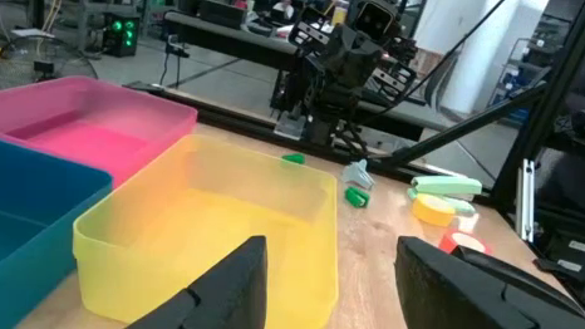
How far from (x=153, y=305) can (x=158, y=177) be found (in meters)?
0.18

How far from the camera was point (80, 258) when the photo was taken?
0.26 m

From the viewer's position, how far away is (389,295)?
40.7 centimetres

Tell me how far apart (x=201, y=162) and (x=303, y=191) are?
127 mm

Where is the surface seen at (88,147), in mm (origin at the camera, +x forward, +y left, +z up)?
(526, 265, 22)

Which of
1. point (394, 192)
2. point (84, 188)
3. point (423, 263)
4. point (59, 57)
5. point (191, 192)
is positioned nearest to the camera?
point (423, 263)

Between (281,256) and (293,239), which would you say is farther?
(293,239)

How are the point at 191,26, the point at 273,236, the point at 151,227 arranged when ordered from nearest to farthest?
the point at 151,227 → the point at 273,236 → the point at 191,26

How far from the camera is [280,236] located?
0.45 m

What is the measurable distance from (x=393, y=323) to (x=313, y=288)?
0.08 m

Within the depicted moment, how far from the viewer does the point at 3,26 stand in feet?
12.07

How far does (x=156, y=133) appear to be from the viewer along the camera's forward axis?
0.60 meters

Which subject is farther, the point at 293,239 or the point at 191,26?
the point at 191,26

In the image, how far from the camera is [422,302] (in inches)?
3.45

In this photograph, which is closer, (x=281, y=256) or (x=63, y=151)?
(x=281, y=256)

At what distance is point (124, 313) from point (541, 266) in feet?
1.79

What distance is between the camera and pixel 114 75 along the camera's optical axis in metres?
3.63

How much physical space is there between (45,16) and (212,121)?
13.239 ft

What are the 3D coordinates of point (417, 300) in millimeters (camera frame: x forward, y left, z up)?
(90, -28, -30)

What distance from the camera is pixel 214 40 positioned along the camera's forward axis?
106.7cm

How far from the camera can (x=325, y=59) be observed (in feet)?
1.83

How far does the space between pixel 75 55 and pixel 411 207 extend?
2.47 m

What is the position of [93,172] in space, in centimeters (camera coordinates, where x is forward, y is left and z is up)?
(35.1, 17.3, -0.7)
